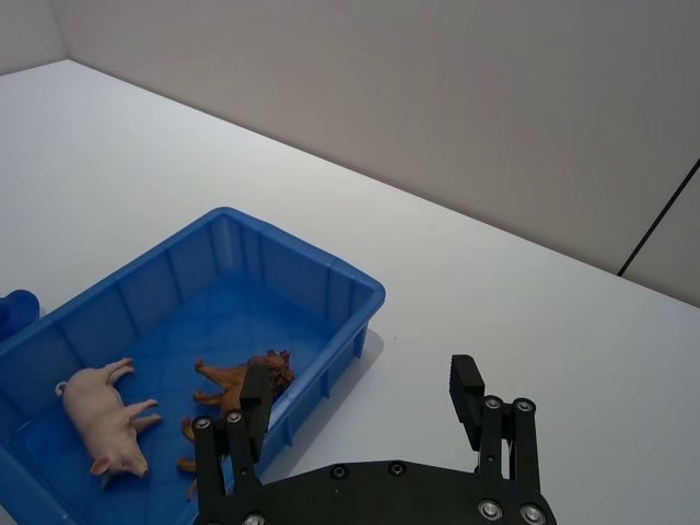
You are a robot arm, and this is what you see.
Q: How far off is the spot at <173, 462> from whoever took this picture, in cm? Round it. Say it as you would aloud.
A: Twenty-nine centimetres
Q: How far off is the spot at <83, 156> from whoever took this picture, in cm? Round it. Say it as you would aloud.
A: Fifty-seven centimetres
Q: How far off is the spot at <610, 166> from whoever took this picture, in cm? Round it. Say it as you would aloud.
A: Forty-two centimetres
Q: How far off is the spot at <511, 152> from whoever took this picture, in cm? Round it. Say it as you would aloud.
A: Forty-seven centimetres
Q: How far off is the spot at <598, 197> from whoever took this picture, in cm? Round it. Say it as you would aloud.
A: Forty-four centimetres
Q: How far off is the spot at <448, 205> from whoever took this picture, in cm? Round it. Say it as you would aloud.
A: Fifty-four centimetres
